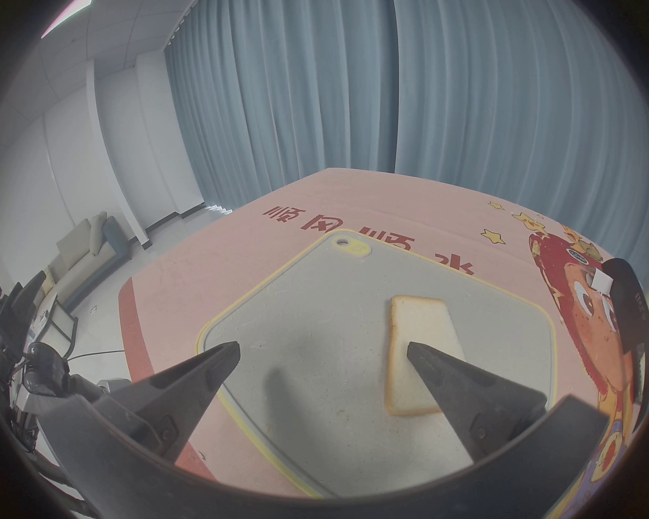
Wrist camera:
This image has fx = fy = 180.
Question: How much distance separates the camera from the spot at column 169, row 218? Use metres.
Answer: 2.457 metres from the camera.

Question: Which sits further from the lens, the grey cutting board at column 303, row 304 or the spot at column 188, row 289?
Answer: That's the spot at column 188, row 289.

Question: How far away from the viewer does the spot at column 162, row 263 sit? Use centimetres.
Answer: It's 20.7 centimetres away.

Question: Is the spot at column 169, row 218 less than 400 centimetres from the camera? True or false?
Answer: true

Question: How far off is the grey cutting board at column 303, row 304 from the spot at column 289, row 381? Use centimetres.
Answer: Estimated: 5.9 centimetres.

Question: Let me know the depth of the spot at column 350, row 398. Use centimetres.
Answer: The spot at column 350, row 398 sits about 8.4 centimetres away.

